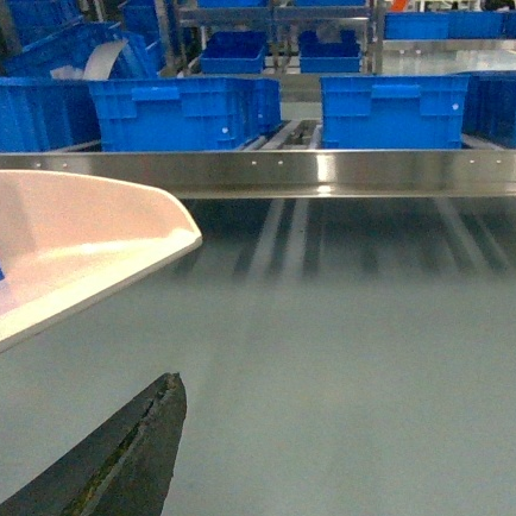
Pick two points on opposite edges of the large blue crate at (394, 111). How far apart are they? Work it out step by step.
Real size ≈ 29.6 cm
Edges: (323, 111), (461, 111)
Apparent size = 461 - 323 = 138 px
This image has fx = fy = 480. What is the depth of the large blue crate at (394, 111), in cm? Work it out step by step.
Depth = focal length * real size / apparent size = 480 * 29.6 / 138 = 103.0 cm
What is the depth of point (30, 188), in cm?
29.1
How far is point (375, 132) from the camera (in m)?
1.056
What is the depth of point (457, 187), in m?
1.033
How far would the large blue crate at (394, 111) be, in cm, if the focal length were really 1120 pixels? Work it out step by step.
Depth = focal length * real size / apparent size = 1120 * 29.6 / 138 = 240.2 cm
